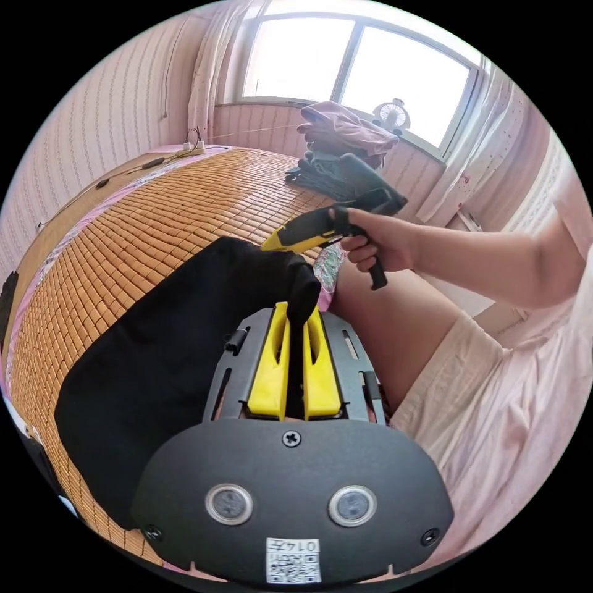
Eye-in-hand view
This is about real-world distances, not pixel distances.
Any idea how far pixel (167, 230) is from pixel (246, 368)? Tell me briefly.
Answer: My estimate is 499 mm.
Any idea how far pixel (332, 386) is from pixel (354, 302)? Tell me briefly.
Answer: My estimate is 297 mm.
Any idea how far pixel (265, 368) is from pixel (367, 309)? Tell me briefly.
Answer: My estimate is 278 mm.
Compute the depth of pixel (332, 386) in camera coordinates. Tell me briefly.
Answer: I'd say 67 mm.
quick check: pixel (367, 309) or pixel (265, 368) closer to cam? Tell me briefly.
Answer: Pixel (265, 368) is in front.
From this vantage point, how far off is pixel (259, 396)? Tell me briefly.
Answer: Somewhere near 62 mm.
